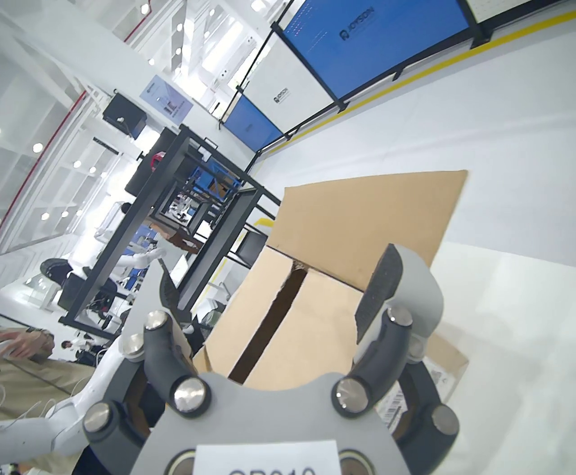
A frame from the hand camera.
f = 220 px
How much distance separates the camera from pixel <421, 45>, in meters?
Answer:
1.632 meters
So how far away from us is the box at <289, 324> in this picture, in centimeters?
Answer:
24.9 centimeters
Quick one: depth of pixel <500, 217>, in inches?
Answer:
32.4 inches
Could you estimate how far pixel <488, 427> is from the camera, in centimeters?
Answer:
19.8 centimeters
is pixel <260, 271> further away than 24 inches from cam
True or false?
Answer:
false
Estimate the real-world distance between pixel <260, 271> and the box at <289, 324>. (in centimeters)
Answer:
13.9 centimeters
